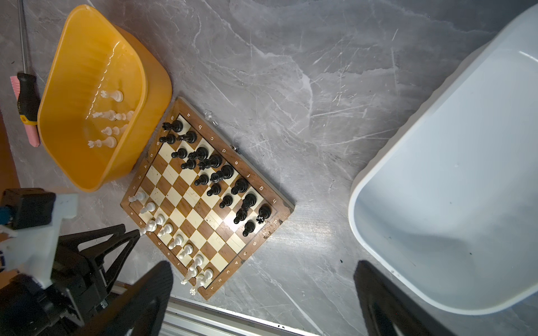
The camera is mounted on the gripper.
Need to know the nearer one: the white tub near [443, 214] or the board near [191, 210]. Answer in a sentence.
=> Comparing how far the white tub near [443, 214] and the board near [191, 210] are from the camera, the nearer is the white tub.
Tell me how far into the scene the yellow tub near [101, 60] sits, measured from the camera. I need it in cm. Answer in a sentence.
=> Looking through the camera, the yellow tub near [101, 60] is about 32.2 cm away.
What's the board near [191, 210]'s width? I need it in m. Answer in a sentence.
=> The board near [191, 210] measures 0.238 m across.
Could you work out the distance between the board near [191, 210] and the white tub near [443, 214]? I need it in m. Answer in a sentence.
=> The real-world distance between the board near [191, 210] and the white tub near [443, 214] is approximately 0.351 m.
